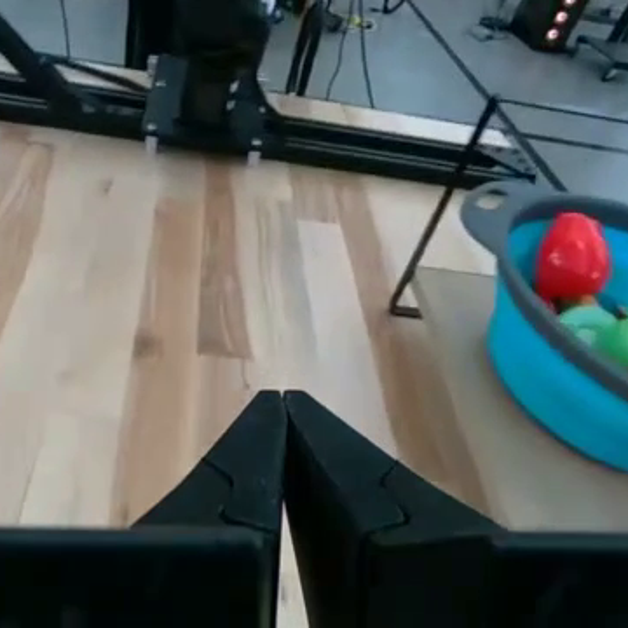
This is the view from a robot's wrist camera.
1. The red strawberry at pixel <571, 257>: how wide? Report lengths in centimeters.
4.3
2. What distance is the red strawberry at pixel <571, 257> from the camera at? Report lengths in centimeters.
35.8
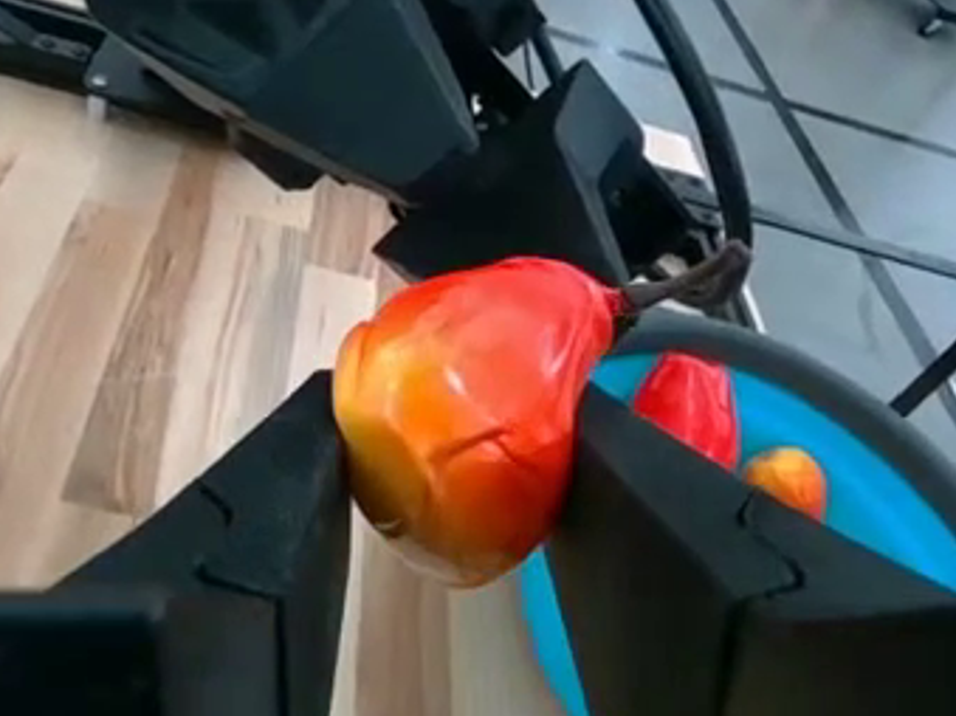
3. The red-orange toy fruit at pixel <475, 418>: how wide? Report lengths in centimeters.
2.4
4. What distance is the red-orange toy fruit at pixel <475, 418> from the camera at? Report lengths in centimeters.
8.4
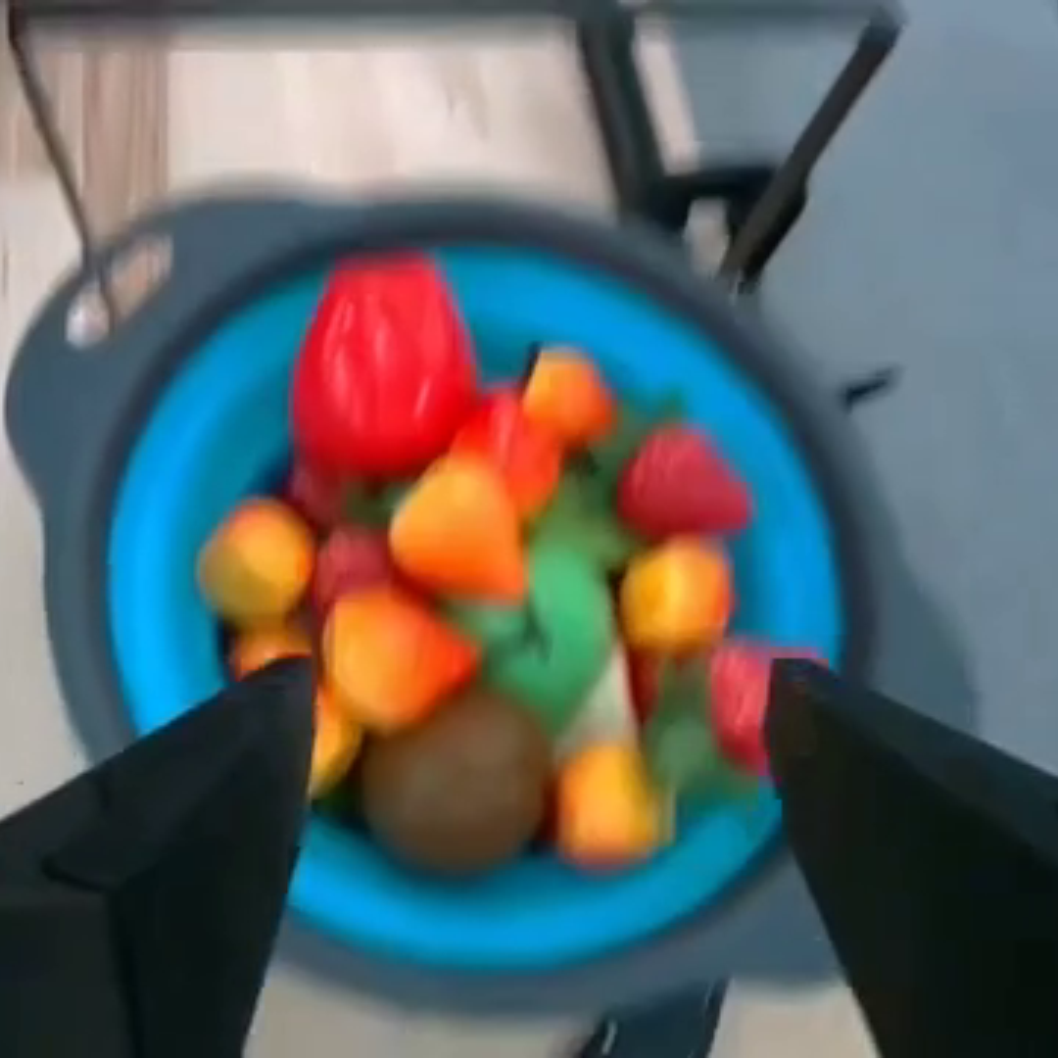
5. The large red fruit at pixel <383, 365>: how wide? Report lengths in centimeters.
4.7
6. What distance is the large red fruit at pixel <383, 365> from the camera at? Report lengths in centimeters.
24.5
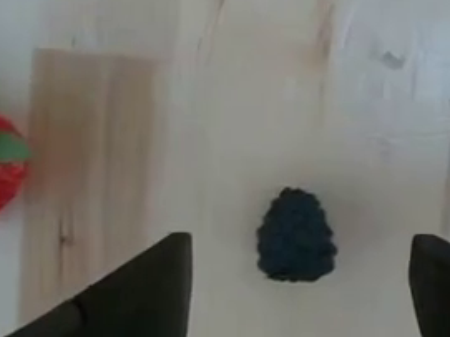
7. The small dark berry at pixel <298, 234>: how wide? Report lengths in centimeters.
2.2
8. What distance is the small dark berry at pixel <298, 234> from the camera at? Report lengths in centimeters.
15.1
